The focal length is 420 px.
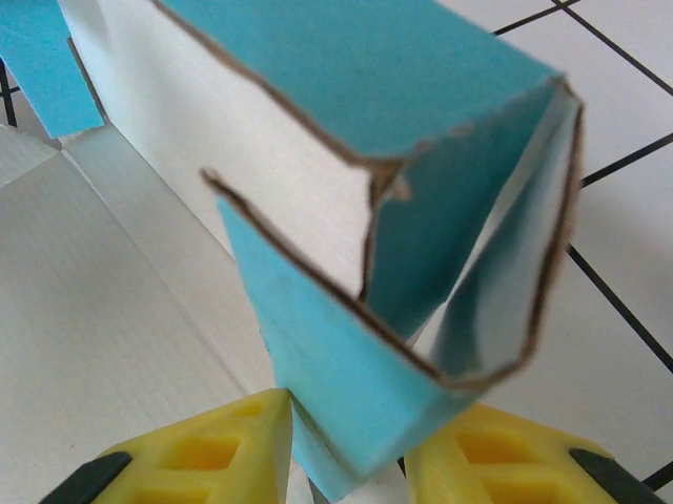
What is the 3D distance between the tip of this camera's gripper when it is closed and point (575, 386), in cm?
9.7

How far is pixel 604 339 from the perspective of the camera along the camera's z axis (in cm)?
15.1

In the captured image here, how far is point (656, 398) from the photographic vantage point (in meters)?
0.141

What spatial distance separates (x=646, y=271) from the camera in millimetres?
161

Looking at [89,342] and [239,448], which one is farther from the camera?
[89,342]

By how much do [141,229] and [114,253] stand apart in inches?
0.60

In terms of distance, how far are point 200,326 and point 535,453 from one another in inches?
5.13

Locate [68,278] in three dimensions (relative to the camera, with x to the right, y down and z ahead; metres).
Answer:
(-0.114, 0.010, 0.175)

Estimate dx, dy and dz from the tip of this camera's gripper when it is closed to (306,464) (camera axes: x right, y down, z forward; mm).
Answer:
(-11, 30, 35)

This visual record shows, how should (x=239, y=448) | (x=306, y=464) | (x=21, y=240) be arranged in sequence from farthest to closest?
(x=21, y=240), (x=306, y=464), (x=239, y=448)

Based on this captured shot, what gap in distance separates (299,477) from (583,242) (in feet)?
0.465

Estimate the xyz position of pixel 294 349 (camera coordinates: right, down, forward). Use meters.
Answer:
(-0.007, 0.016, 0.073)

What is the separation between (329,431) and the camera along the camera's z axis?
0.086 metres

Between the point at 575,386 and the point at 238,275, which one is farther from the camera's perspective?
the point at 238,275

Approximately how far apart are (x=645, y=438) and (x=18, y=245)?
10.14 inches

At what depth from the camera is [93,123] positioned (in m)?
0.195

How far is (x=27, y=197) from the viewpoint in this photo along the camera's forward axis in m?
0.195

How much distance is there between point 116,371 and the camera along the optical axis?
0.512ft

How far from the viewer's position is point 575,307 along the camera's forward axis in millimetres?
157

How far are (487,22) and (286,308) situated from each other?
23.6 cm

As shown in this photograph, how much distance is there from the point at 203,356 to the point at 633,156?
204 millimetres

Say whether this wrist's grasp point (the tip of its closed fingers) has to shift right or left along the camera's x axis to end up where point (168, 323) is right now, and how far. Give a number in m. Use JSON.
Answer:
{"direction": "left", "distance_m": 0.068}

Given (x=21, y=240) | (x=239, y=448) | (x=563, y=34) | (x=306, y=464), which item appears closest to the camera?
(x=239, y=448)

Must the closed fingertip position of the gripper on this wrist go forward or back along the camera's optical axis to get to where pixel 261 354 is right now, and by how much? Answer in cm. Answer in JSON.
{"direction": "forward", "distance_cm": 6.3}

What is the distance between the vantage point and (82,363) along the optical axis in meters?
0.158

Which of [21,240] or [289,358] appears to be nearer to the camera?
[289,358]

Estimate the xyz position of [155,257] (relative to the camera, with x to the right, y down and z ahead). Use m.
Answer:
(-0.077, 0.001, 0.177)
